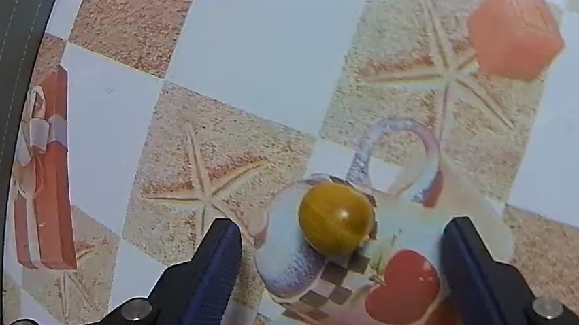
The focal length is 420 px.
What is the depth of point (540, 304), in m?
0.075
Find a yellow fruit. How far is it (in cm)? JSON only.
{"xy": [337, 217], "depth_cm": 11.6}
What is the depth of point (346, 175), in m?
0.133
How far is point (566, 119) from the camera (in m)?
0.120
